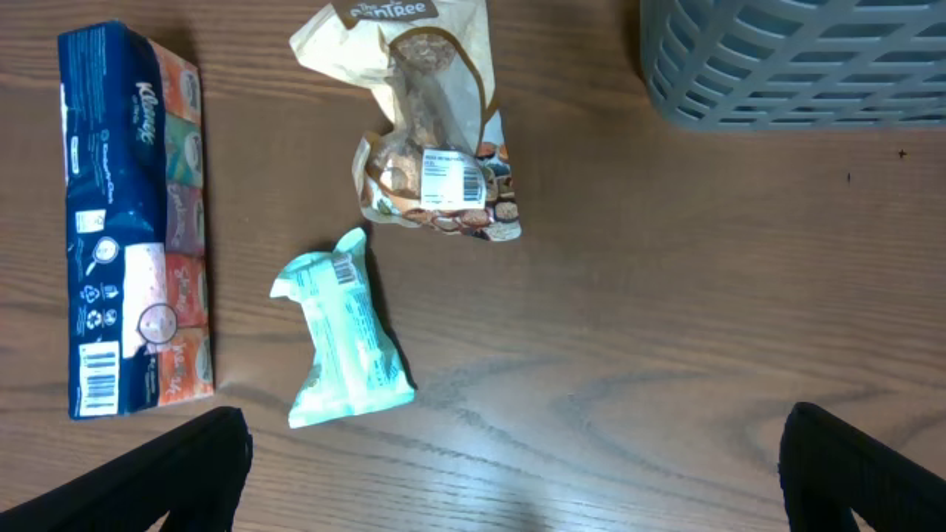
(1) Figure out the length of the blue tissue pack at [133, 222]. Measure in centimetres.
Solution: 25.8 centimetres.
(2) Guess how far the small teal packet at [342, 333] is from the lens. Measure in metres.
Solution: 0.321 metres.
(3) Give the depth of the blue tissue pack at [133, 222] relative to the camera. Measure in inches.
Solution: 12.5 inches.
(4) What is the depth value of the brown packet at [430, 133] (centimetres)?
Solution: 32.8 centimetres.
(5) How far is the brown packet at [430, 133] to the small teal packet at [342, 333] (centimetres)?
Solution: 14.8 centimetres.
